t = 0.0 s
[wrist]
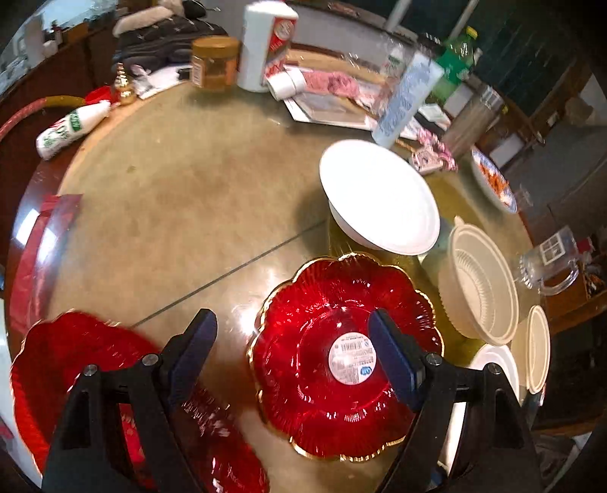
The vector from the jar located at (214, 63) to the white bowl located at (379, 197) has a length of 0.286 meters.
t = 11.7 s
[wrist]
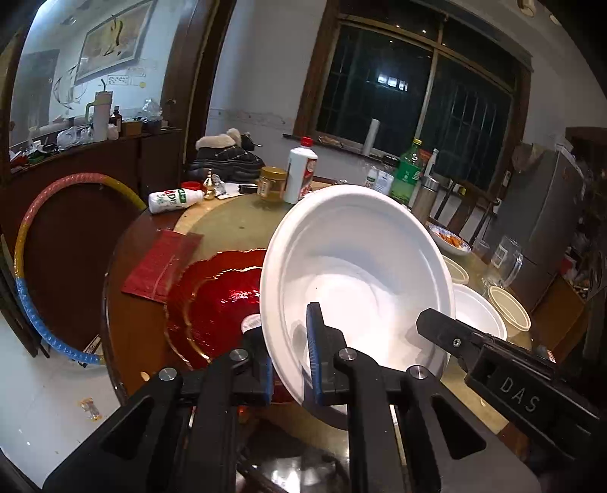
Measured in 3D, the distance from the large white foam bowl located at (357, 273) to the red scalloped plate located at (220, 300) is 0.168 meters.
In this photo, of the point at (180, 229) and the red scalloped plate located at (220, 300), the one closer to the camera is the red scalloped plate located at (220, 300).
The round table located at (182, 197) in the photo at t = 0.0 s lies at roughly 0.225 meters from the camera.
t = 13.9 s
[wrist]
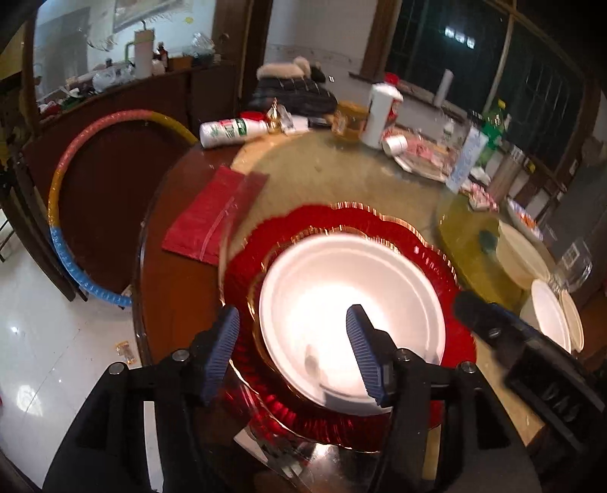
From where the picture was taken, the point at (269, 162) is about 0.387 meters away.
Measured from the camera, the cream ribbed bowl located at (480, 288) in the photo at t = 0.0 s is 0.234 meters away.
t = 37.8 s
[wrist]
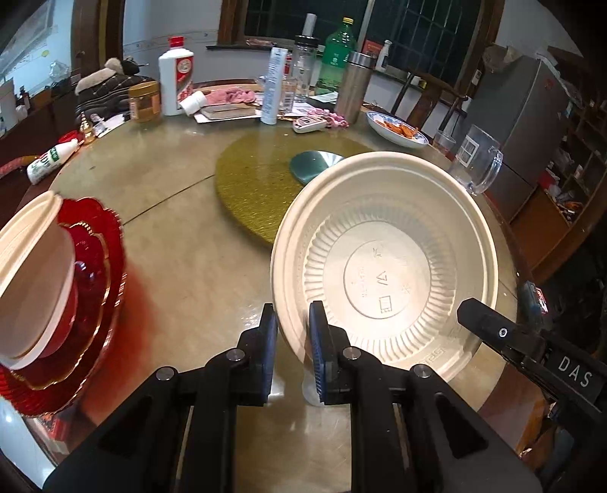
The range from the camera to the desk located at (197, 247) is 0.242 meters.
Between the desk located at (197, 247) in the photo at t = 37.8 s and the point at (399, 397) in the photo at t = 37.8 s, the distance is 0.234 meters.
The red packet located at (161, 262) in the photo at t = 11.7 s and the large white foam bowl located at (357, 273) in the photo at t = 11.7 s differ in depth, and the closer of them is the large white foam bowl.
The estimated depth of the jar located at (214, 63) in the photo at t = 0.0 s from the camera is 0.236 meters.
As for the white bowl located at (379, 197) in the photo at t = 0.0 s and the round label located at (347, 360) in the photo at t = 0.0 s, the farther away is the white bowl.
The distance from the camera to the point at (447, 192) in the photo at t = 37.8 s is 0.129 meters.
